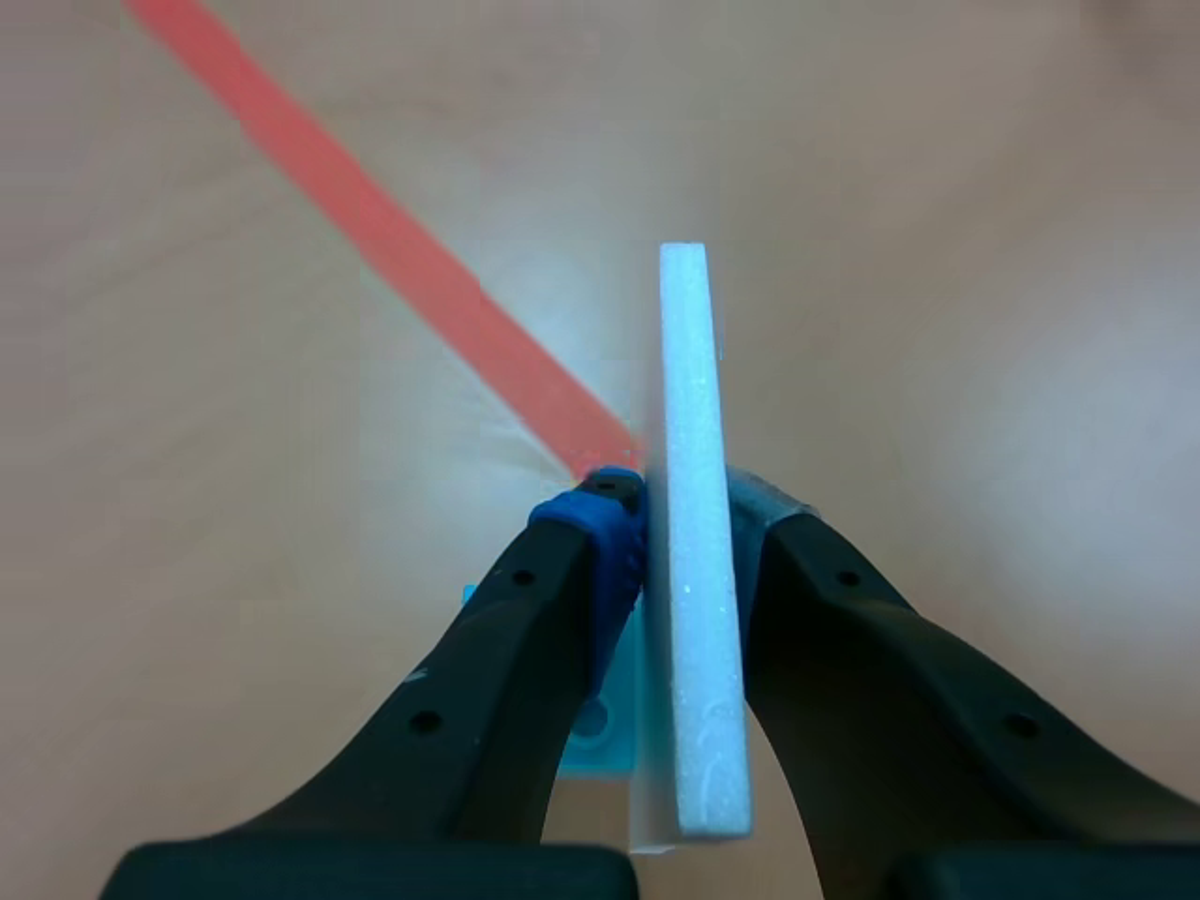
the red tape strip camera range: 200 mm.
